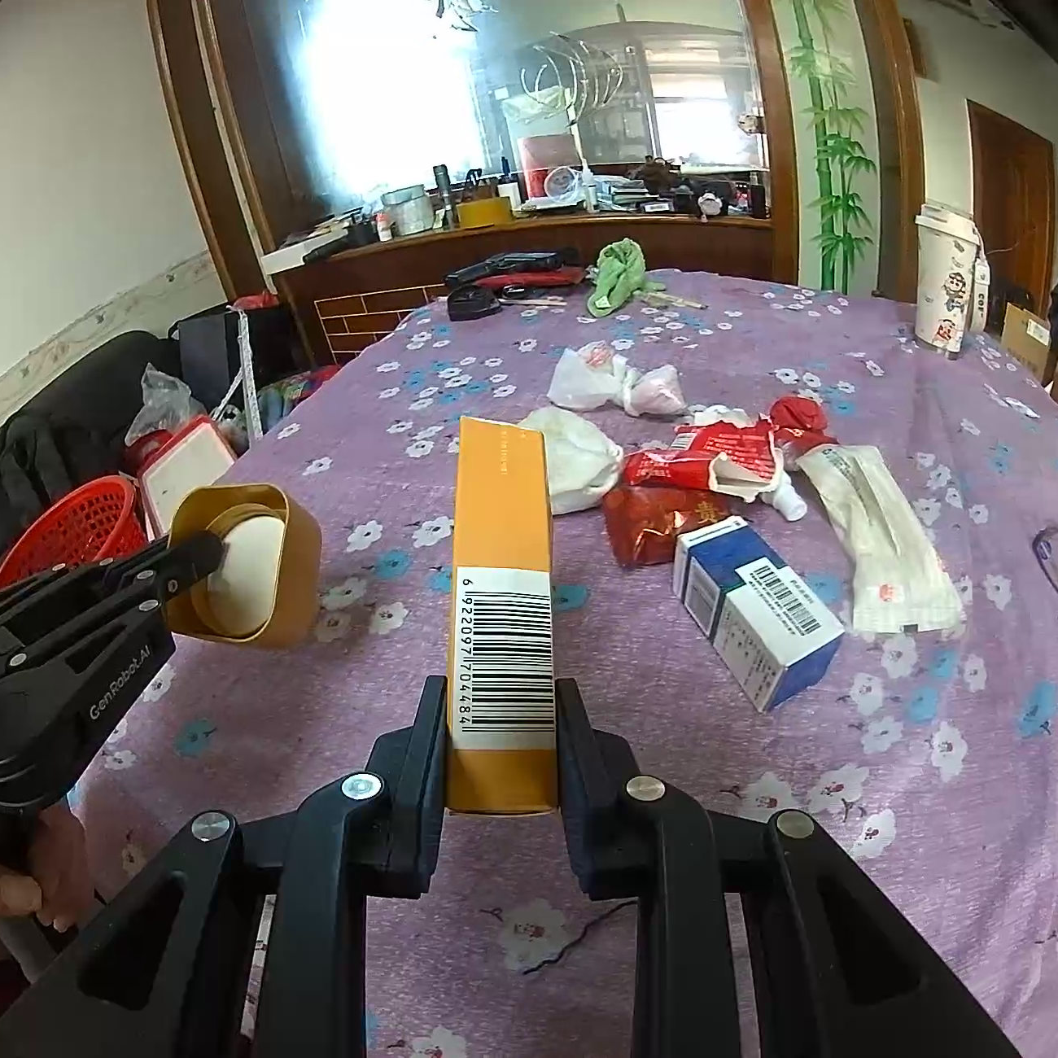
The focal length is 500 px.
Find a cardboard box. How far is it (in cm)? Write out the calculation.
Location: (502, 615)
Endpoints: (452, 615), (551, 615)
Span in pixels = 551 - 452 = 99 px
Real span ≈ 2.2 cm
Depth = focal length * real span / span in pixels = 500 * 2.2 / 99 = 11.1 cm
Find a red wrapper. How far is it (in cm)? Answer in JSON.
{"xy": [642, 519], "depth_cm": 22.8}
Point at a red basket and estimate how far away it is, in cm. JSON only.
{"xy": [90, 523], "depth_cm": 40.6}
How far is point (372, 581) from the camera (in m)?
0.270
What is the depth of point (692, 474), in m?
0.229
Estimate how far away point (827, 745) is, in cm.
15.6
